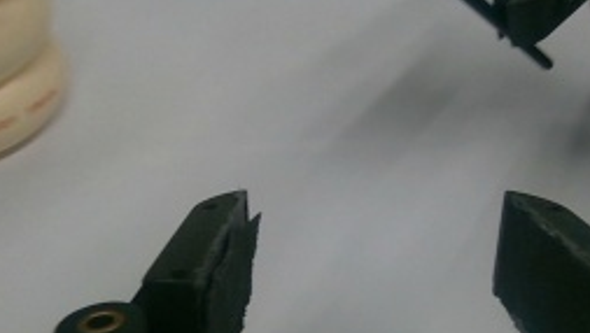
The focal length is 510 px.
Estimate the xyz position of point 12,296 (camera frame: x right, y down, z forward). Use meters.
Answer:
(-0.103, 0.048, 0.190)

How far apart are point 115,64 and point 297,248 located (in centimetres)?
15.3

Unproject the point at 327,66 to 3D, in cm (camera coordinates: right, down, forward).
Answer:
(2.1, -6.3, 32.3)

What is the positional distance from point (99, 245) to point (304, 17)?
0.720ft

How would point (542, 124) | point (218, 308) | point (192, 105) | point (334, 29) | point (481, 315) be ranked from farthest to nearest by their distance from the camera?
1. point (334, 29)
2. point (542, 124)
3. point (192, 105)
4. point (481, 315)
5. point (218, 308)

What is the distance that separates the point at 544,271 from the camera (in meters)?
0.079

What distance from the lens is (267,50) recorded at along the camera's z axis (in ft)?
1.063

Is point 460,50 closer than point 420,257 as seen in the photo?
No

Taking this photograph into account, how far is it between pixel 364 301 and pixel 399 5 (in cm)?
26.3

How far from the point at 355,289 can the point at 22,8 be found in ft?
0.569

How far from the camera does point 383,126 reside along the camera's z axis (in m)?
0.291

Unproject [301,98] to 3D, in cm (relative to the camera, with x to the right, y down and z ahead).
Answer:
(0.5, -3.9, 29.7)

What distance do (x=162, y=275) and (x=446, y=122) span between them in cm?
25.9

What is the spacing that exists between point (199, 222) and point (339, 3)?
0.325 m

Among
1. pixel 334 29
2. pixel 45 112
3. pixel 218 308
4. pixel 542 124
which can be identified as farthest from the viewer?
pixel 334 29

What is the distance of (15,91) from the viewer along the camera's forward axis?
219mm

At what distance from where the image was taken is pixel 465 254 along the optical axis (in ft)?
0.771

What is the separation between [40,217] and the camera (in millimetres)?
216

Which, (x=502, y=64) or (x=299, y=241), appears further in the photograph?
(x=502, y=64)

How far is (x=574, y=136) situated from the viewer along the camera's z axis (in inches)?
12.36

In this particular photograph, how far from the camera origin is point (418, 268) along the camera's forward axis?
225mm

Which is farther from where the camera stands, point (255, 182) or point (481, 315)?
point (255, 182)

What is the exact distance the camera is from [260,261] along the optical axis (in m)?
0.216
